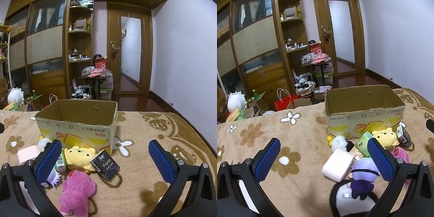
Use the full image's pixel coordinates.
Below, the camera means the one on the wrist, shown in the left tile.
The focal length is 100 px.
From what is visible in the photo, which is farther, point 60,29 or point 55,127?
point 60,29

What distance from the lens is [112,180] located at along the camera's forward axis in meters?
0.203

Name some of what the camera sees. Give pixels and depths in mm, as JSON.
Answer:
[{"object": "pink bear", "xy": [76, 192], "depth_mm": 144}, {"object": "dark tissue pack", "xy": [106, 164], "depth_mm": 208}, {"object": "yellow bear", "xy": [81, 155], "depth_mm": 227}]

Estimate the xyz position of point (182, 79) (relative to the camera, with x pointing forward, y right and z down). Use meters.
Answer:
(1.116, 1.021, -0.399)

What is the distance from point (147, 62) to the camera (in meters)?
1.824

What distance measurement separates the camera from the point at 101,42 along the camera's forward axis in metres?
1.602

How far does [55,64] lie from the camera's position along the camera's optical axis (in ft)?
4.171

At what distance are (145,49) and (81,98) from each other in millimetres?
1559

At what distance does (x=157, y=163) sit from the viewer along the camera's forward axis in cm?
7.9

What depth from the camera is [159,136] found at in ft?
1.069

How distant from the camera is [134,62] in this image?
73.45 inches

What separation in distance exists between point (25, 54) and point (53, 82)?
713 mm

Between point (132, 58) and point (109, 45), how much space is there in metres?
0.516

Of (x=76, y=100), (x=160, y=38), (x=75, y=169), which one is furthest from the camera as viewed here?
(x=160, y=38)

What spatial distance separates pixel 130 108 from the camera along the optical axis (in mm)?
1594

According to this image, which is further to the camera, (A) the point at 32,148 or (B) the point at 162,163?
(A) the point at 32,148

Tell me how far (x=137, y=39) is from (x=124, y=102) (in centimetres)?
130.0

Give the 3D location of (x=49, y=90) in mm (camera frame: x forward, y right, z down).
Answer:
(1396, -912, -291)
